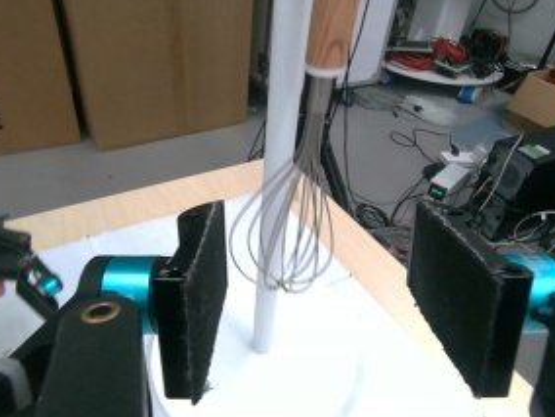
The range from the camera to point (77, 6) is 149.2 centimetres.
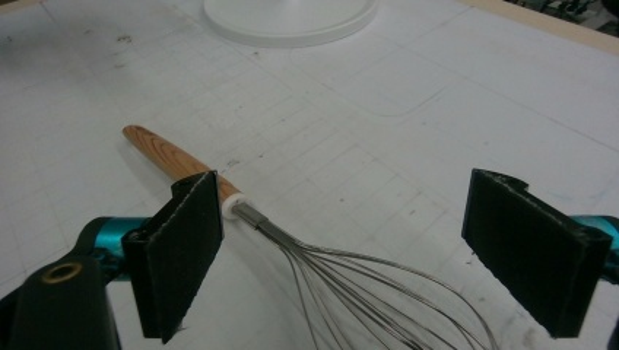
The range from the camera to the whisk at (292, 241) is 17.7 centimetres.
